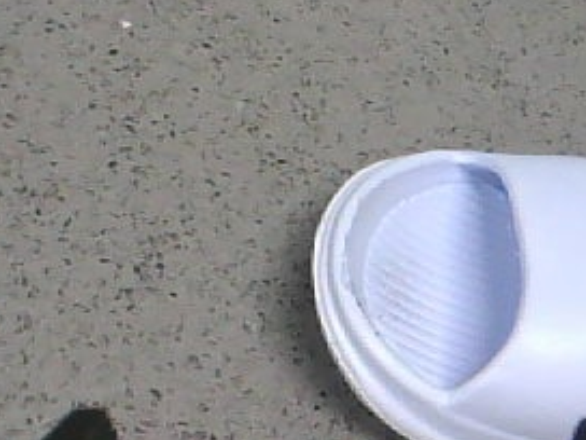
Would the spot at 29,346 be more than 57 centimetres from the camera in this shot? no
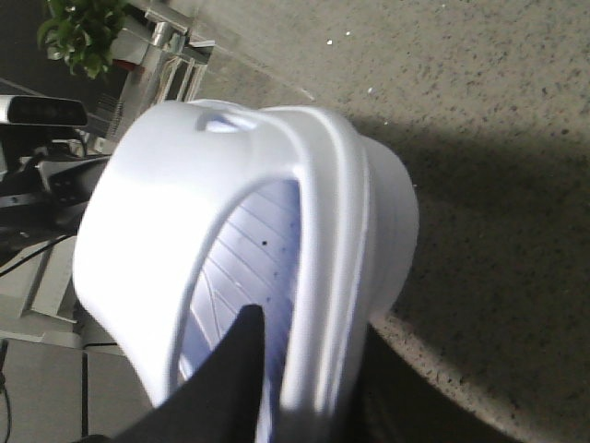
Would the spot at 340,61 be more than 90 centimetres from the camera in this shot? no
